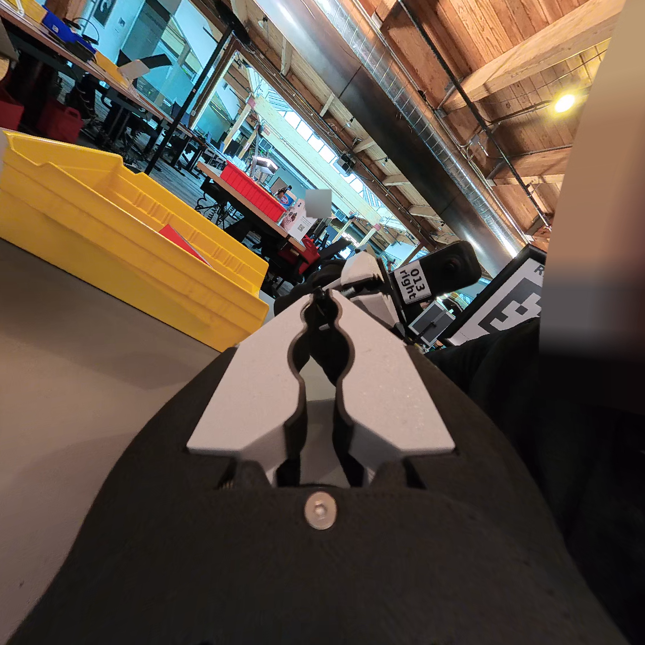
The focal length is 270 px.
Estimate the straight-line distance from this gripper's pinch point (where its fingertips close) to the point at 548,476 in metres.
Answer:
0.30

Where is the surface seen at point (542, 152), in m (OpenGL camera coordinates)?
(2.735, 2.114, -3.362)

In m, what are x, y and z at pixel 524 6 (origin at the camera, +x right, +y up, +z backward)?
(1.734, 2.712, -2.325)

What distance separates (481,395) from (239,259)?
451 millimetres

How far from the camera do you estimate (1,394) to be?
178 millimetres

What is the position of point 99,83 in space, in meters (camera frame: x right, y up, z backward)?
(-1.955, 2.099, -2.377)

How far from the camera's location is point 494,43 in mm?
2755

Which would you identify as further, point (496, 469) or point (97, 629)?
point (496, 469)

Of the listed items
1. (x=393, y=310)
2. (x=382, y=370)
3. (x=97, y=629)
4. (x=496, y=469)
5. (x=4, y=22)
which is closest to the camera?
(x=97, y=629)

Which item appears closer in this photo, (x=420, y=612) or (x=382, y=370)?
(x=420, y=612)

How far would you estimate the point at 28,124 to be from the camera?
2.25 metres

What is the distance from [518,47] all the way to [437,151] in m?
1.10

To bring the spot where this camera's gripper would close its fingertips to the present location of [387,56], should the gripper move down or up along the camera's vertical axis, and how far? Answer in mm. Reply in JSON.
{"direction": "up", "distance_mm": 2906}

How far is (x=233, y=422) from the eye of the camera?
69mm

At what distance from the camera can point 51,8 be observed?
2.67m

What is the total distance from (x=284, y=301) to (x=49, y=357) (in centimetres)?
19.7

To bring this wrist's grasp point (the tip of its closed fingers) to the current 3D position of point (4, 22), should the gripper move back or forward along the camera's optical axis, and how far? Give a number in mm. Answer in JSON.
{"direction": "forward", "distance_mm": 1339}

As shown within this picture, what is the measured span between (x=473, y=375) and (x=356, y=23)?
13.139 ft

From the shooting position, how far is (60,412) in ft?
0.63

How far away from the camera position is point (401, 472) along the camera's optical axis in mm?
58

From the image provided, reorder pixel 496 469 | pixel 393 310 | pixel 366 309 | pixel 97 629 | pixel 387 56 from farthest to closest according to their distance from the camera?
pixel 387 56, pixel 393 310, pixel 366 309, pixel 496 469, pixel 97 629

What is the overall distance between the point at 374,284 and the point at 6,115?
2854 mm

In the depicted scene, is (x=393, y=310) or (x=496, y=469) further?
(x=393, y=310)

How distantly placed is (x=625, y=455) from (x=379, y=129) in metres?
4.54

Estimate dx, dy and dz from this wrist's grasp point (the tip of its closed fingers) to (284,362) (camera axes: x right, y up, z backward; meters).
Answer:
(-0.012, -0.028, 0.064)

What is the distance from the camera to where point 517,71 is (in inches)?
93.86

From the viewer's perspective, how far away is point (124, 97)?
2614 mm
